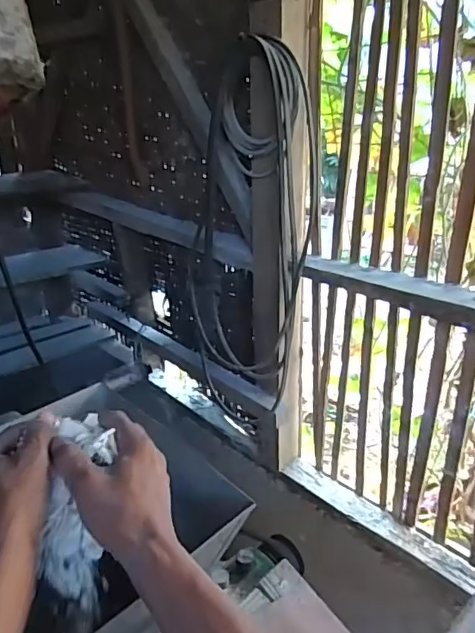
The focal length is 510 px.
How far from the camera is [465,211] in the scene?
0.895 meters

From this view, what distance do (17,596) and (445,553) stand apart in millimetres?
1086

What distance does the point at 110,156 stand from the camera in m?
1.598

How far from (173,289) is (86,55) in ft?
2.504

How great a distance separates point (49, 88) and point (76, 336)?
2.965ft

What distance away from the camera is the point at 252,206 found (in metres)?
1.148

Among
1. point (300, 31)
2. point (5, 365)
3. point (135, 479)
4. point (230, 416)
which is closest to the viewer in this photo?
point (135, 479)

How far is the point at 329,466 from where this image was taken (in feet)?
4.590

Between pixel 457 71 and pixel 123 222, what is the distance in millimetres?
981

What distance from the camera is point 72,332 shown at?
2059 millimetres

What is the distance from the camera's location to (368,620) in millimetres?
1266

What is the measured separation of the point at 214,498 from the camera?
493 mm

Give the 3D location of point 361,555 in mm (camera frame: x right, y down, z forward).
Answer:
(309, 596, 1268)

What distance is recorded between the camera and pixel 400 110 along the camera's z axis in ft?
3.030

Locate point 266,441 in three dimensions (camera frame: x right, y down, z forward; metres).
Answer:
(0.080, 0.343, 1.395)

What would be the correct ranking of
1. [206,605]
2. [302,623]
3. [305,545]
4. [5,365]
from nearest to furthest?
[206,605], [302,623], [305,545], [5,365]

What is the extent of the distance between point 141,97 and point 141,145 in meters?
0.126

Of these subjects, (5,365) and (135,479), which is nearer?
(135,479)

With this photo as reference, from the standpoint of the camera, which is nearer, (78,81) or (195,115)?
(195,115)

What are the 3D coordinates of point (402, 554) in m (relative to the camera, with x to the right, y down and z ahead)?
(0.385, 0.555, 1.184)

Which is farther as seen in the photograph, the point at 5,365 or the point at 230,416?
the point at 5,365

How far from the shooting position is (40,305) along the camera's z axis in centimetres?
216.5

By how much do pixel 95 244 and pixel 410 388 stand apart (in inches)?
50.43
